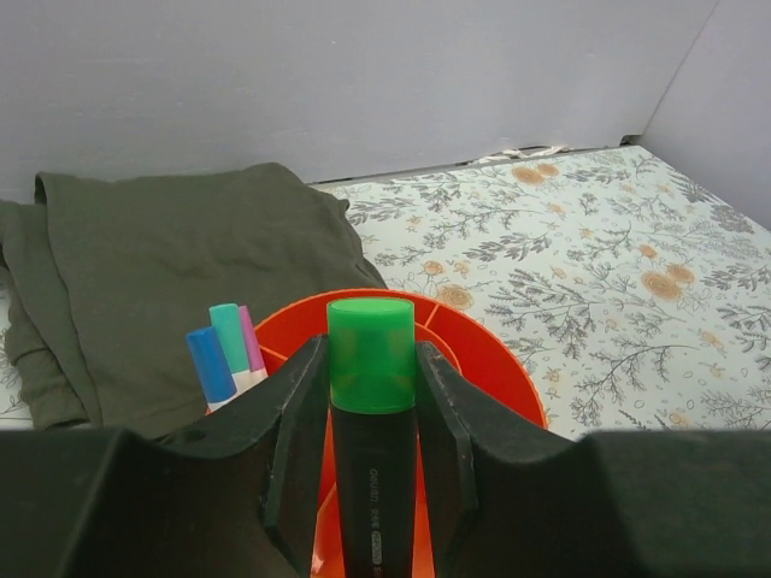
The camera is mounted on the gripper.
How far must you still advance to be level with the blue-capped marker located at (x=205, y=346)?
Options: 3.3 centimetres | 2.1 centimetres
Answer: 2.1 centimetres
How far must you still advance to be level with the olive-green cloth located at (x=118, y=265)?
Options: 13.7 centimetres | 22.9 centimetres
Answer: 13.7 centimetres
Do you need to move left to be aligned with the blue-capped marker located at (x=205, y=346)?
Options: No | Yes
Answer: Yes
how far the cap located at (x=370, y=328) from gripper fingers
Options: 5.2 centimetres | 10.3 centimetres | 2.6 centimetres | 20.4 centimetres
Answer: 2.6 centimetres
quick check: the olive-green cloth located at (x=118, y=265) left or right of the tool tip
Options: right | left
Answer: left
